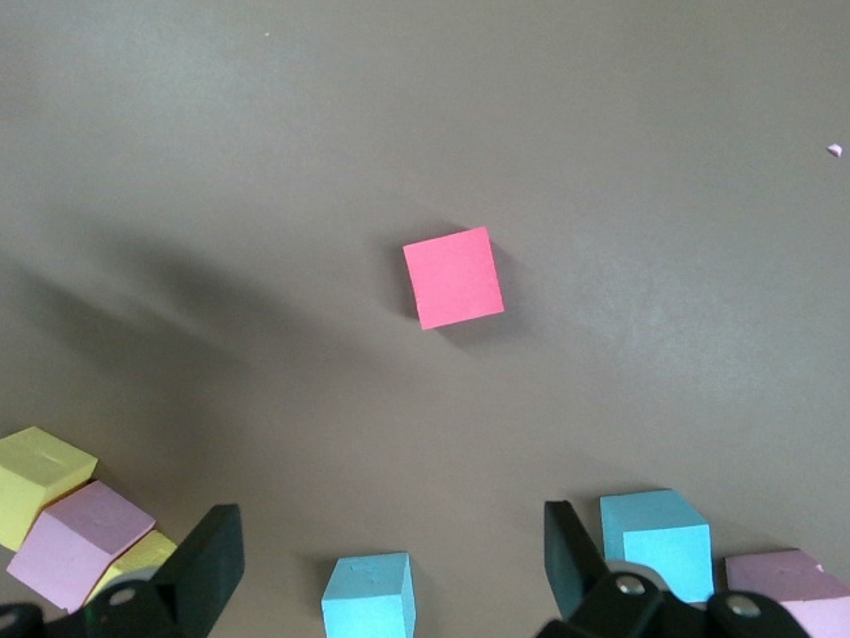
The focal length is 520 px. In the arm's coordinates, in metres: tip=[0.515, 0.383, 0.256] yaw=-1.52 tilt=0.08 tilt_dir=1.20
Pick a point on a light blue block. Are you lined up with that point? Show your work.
Light blue block: at (368, 597)
Where the gripper would land: (435, 367)
Error right in the image ~ -0.049 m
Error up in the image ~ -0.163 m
Image right, in the arm's axes = (cos(yaw), sin(yaw)) = (cos(-1.52), sin(-1.52)) = (0.051, -0.999)
Image up, in the arm's axes = (-sin(yaw), cos(yaw)) = (0.999, 0.051)
Move = error right * image right + error up * image up = -0.049 * (0.051, -0.999) + (-0.163) * (0.999, 0.051) = (-0.165, 0.041) m
Target = tip + move = (0.515, 0.383) + (-0.165, 0.041) = (0.350, 0.424) m
Length of the move = sqrt((-0.165)**2 + 0.041**2) = 0.170 m
Lined up (within 0.02 m)? 0.170 >= 0.02, so no
